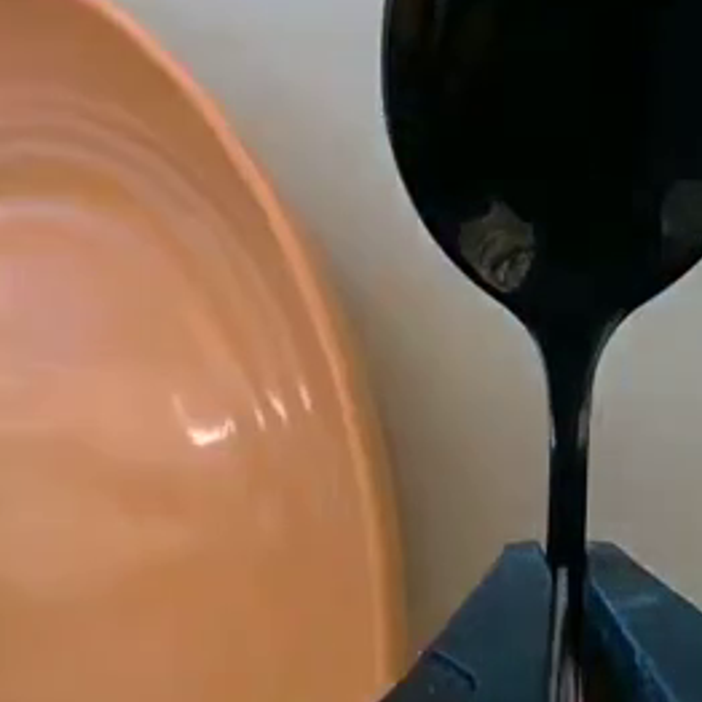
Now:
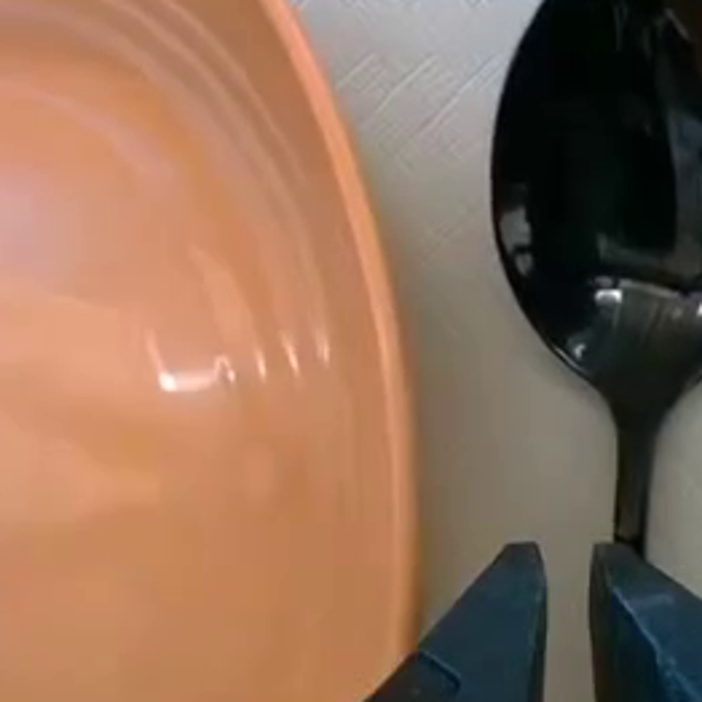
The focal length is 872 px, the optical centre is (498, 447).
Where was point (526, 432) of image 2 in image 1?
[483, 458]
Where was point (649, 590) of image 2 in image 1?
on the gripper
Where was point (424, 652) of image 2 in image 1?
on the gripper
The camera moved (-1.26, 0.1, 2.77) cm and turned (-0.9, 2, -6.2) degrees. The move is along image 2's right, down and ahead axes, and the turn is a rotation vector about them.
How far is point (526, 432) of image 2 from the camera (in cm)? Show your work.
Same point in image 1: (483, 458)
Lens distortion: small
Without the rotation = (483, 458) rotated by (0.9, -2, 6.2) degrees = (452, 441)
Disparity in x = 452 − 526 = -74 px
Pixels from centre = 452 − 498 = -46 px
Depth = (focal length × move right − pixels from centre × move ahead) ÷ disparity = (872 × (-1.26) − (-46) × 2.77) ÷ (-74) = (-1098.72 − (-127.42)) ÷ (-74) = -971.3 ÷ (-74) = 13.1 cm
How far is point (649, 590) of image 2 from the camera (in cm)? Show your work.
Same point in image 1: it moves with the camera, so can't triangulate
Depth ≈ 9.0 cm
